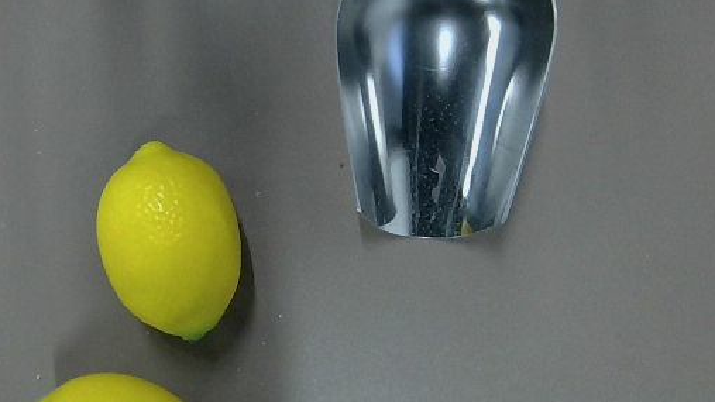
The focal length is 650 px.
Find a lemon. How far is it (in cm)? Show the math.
Position in the image: (167, 224)
Edge pixels: (138, 316), (201, 161)
Span in the image = √((201 - 138)² + (316 - 161)²) = 167 px
True span ≈ 7.6 cm
Depth = focal length · true span / span in the image = 650 · 7.6 / 167 = 29.6 cm
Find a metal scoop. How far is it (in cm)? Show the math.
Position in the image: (446, 11)
Edge pixels: (337, 26), (554, 26)
Span in the image = 554 - 337 = 217 px
True span ≈ 9.6 cm
Depth = focal length · true span / span in the image = 650 · 9.6 / 217 = 28.8 cm
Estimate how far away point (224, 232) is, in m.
0.296
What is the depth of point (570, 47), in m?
0.326
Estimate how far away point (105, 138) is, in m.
0.351
